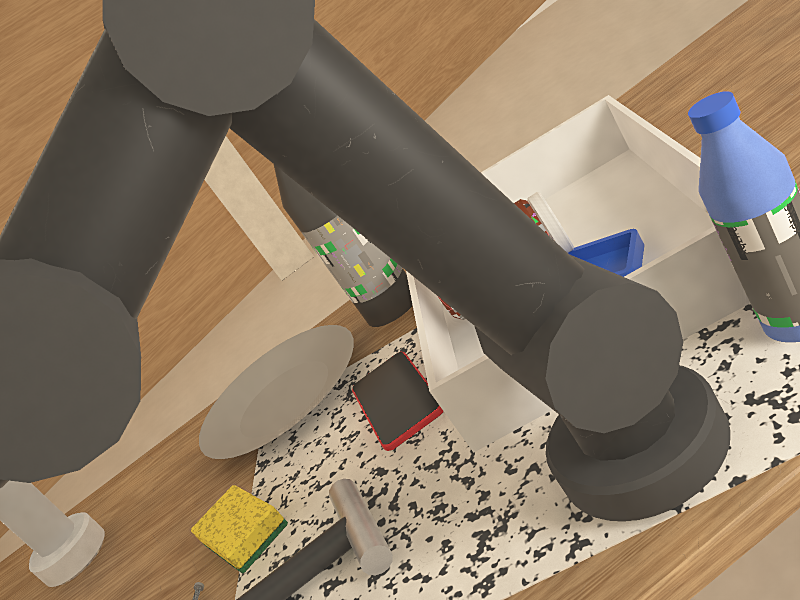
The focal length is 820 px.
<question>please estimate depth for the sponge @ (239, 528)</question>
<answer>30.2 inches.</answer>
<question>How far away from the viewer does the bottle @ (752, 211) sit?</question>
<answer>21.6 inches.</answer>
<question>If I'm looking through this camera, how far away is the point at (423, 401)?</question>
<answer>31.5 inches.</answer>
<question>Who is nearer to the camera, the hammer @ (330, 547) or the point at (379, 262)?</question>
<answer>The hammer @ (330, 547).</answer>
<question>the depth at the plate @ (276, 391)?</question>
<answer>39.9 inches.</answer>
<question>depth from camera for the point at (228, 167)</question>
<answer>147.5 inches.</answer>
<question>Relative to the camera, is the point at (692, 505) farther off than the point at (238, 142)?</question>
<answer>No.</answer>
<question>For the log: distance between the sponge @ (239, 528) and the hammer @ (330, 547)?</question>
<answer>5.1 inches.</answer>
